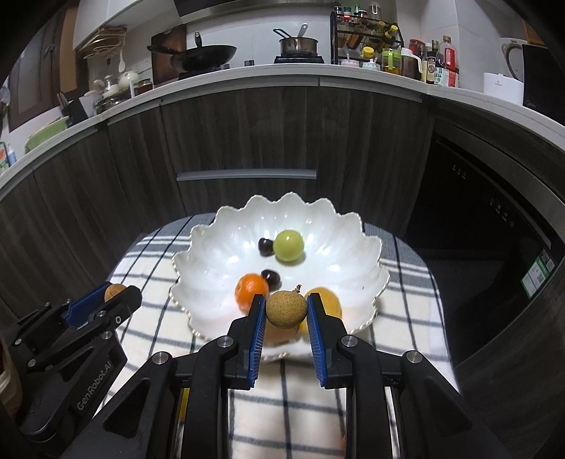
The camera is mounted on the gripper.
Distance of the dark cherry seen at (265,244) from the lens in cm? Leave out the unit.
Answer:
34.6
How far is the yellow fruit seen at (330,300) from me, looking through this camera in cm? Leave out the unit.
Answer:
24.4
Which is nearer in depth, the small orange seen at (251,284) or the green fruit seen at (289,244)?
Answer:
small orange
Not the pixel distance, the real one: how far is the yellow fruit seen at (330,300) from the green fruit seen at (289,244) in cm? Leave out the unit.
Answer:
11.1
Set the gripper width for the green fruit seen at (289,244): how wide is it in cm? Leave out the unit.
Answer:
4.7
